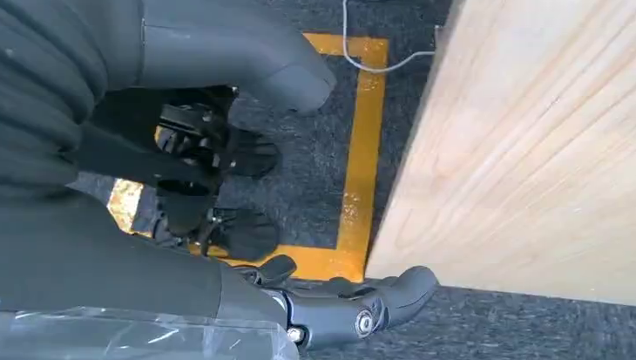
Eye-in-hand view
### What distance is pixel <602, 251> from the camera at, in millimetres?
389 mm

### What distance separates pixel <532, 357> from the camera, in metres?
0.670 m

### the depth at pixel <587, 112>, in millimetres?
179 mm

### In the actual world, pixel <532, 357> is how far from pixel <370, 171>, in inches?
18.8 in

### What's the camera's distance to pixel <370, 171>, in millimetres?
838 mm

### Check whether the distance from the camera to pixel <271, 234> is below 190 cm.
yep

